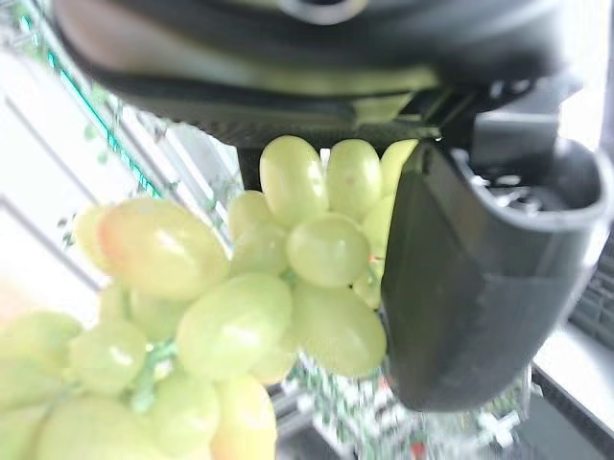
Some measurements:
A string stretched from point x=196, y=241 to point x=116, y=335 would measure 3.8 centimetres.
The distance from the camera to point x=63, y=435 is 6.3 centimetres.
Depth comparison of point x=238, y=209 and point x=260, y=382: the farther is point x=238, y=209.
